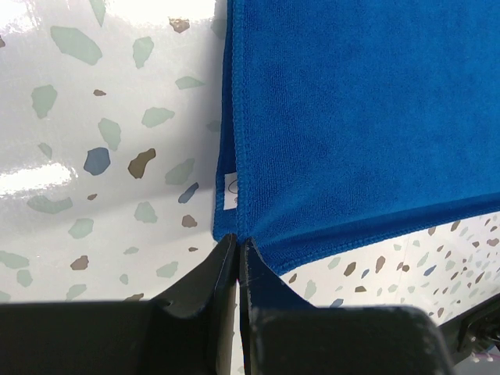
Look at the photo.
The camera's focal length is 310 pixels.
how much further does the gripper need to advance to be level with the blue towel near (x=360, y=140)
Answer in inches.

3.2 inches

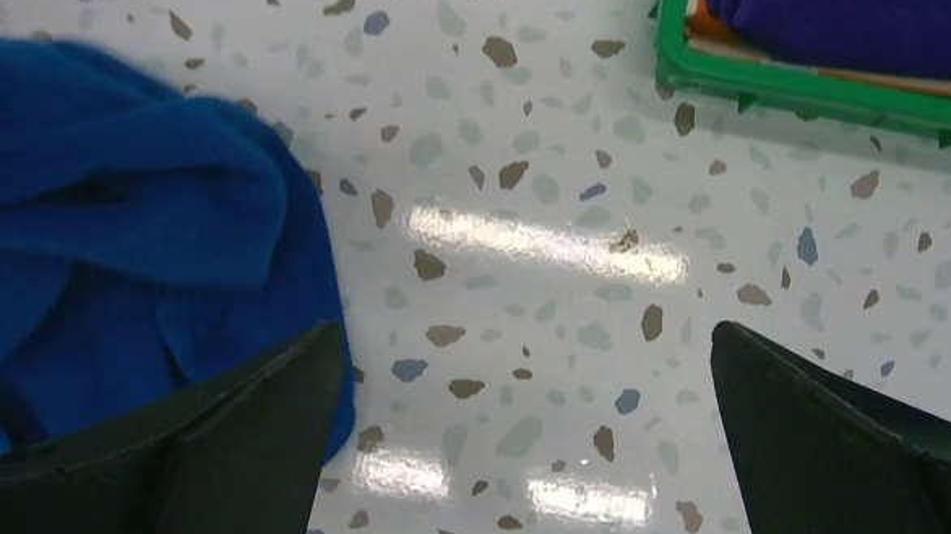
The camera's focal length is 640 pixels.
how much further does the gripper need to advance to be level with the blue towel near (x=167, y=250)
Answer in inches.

4.9 inches

